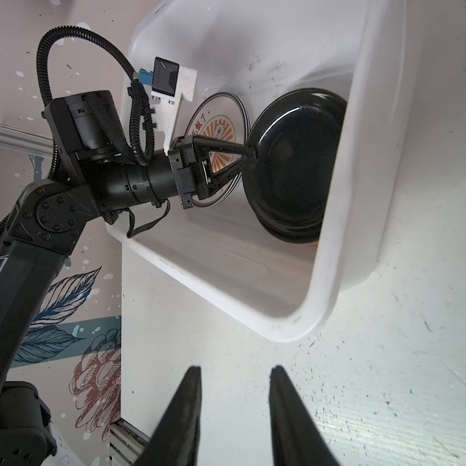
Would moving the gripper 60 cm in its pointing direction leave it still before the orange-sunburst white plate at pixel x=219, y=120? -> No
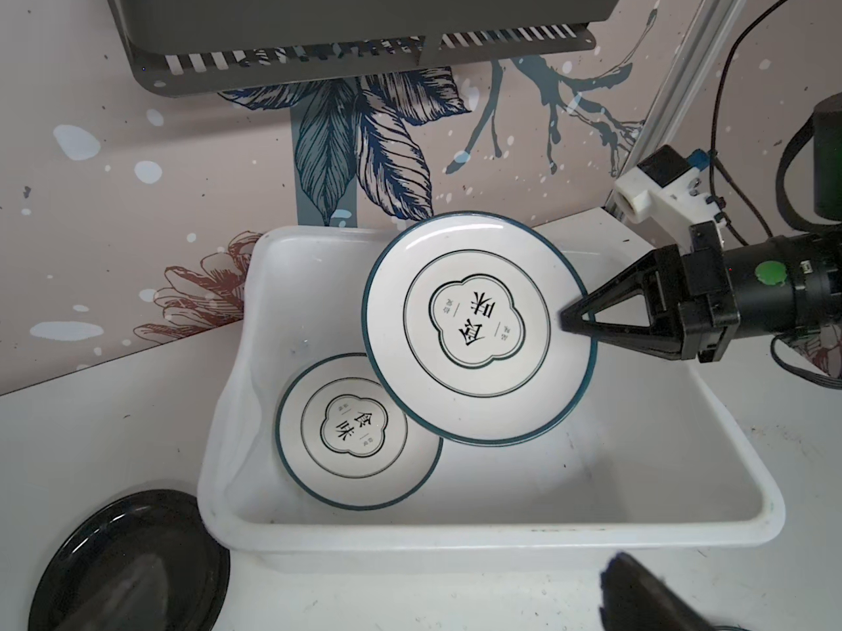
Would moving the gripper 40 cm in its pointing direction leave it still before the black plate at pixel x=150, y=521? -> No
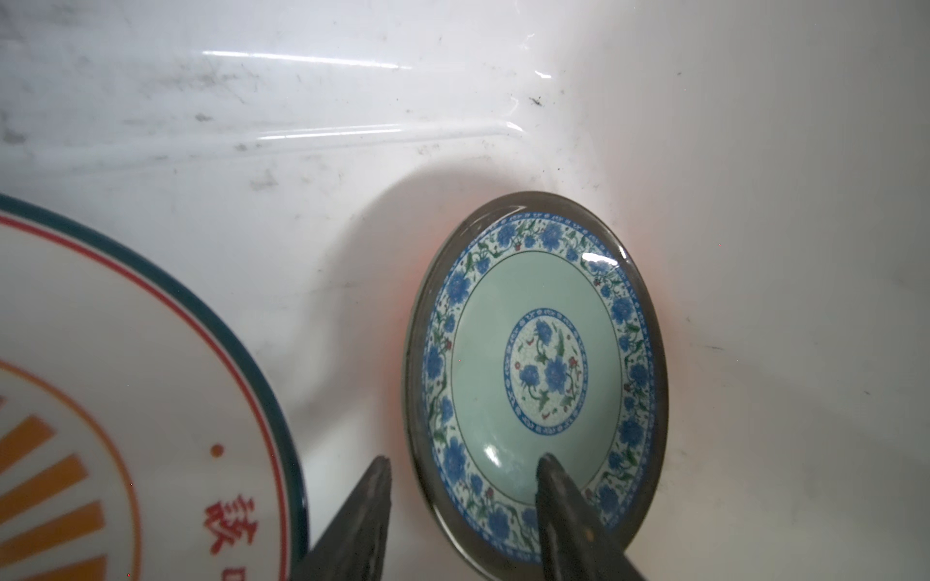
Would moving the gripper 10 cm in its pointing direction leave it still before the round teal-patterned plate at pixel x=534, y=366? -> No
